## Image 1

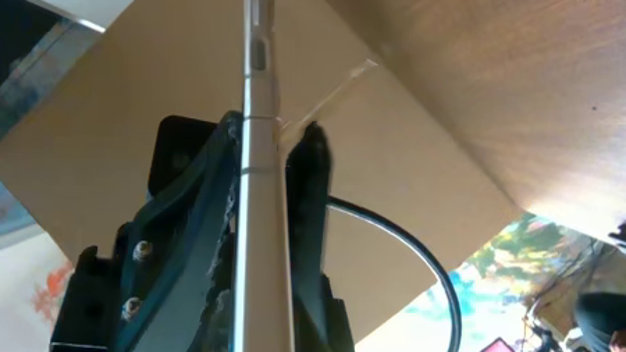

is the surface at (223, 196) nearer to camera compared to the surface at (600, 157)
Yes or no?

yes

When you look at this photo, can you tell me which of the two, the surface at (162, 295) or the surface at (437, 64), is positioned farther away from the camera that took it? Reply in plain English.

I'd go with the surface at (437, 64).

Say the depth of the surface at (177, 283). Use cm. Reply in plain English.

I'd say 11.0 centimetres.

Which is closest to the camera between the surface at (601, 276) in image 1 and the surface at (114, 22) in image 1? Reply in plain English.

The closer one is the surface at (114, 22) in image 1.

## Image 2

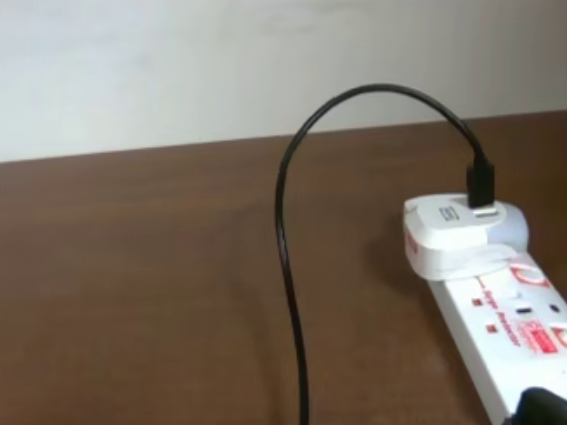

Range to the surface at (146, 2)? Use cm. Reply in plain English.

Looks like 54.4 centimetres.

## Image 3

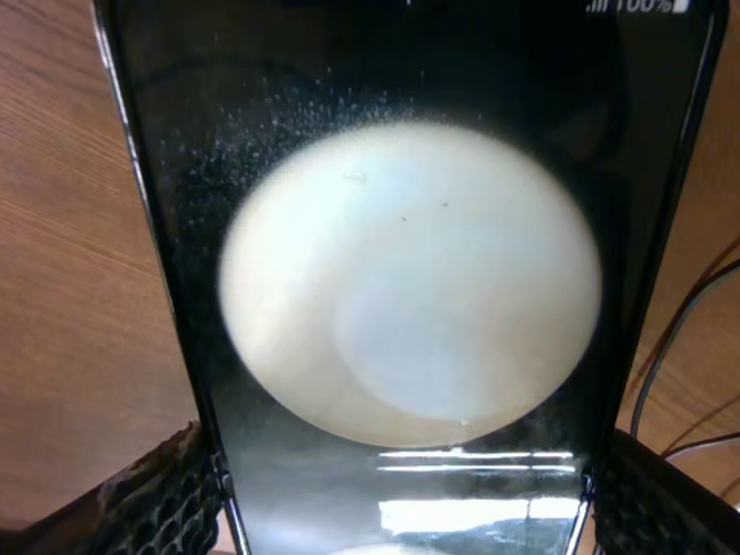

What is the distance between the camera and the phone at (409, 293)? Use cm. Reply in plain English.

Maybe 7.4 centimetres.

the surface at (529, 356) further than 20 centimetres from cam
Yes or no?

no

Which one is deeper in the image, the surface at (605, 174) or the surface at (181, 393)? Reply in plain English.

The surface at (181, 393) is deeper.

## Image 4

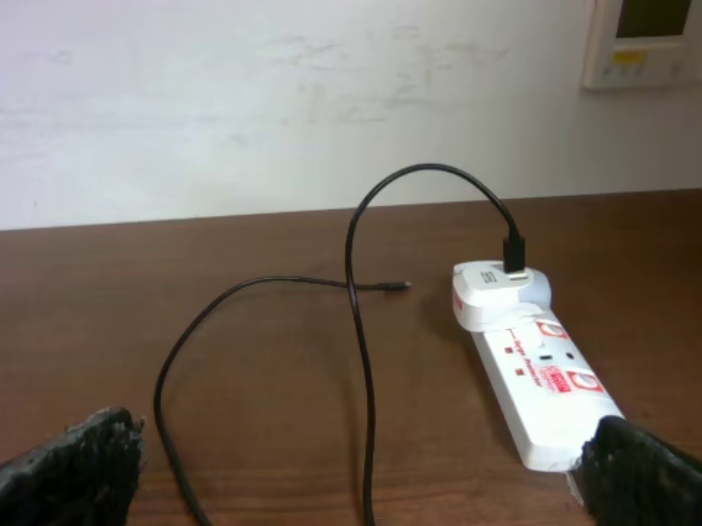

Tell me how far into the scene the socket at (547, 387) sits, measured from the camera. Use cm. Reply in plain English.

It's about 29.6 centimetres away.

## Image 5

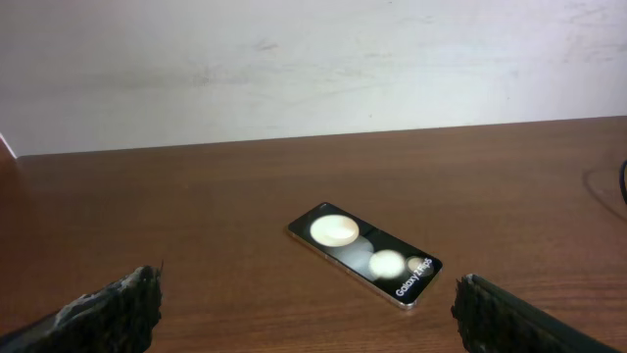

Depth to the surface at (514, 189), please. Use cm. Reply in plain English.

43.2 centimetres.

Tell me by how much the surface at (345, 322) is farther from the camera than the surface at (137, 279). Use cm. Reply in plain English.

The surface at (345, 322) is farther by 19.1 centimetres.

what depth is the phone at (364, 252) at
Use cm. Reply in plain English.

Roughly 33.6 centimetres from the viewpoint.

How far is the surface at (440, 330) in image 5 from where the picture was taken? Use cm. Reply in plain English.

26.3 centimetres or so.

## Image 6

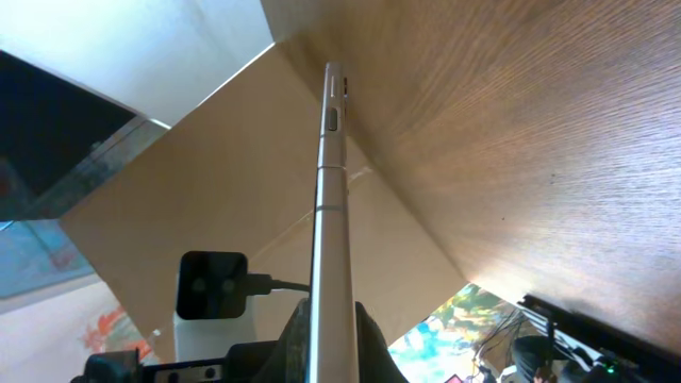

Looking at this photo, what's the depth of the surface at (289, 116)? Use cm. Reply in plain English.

Somewhere near 91.9 centimetres.

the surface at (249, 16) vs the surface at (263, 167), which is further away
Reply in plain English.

My answer is the surface at (263, 167).

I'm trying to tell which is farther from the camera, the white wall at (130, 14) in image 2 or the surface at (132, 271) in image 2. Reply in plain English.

My answer is the white wall at (130, 14) in image 2.

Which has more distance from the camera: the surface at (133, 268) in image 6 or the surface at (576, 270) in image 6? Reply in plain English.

That would be the surface at (133, 268) in image 6.

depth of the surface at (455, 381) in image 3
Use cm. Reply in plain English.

Roughly 8.0 centimetres.

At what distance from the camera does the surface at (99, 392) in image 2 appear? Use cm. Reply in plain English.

32.0 centimetres, roughly.

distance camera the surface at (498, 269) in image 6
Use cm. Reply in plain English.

It's about 58.8 centimetres away.

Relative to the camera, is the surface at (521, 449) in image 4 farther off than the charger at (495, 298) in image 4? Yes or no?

no

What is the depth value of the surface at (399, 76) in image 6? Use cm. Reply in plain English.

39.8 centimetres, roughly.

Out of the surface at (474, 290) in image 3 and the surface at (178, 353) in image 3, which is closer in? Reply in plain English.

The surface at (474, 290) in image 3, I think.

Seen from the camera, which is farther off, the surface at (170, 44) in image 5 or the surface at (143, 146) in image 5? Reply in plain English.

The surface at (143, 146) in image 5, it's more distant.

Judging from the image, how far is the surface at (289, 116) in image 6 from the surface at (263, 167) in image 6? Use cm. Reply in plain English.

Just about 15.3 centimetres.

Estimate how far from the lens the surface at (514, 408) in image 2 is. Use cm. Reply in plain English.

Its depth is about 27.1 centimetres.

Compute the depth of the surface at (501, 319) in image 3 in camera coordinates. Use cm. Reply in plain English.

About 7.5 centimetres from the camera.

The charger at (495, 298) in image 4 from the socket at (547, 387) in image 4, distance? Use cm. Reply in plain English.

7.3 centimetres

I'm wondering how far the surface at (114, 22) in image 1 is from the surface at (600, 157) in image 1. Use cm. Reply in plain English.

I'd say 83.7 centimetres.

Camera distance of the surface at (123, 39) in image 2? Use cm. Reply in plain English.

It's roughly 55.9 centimetres from the lens.

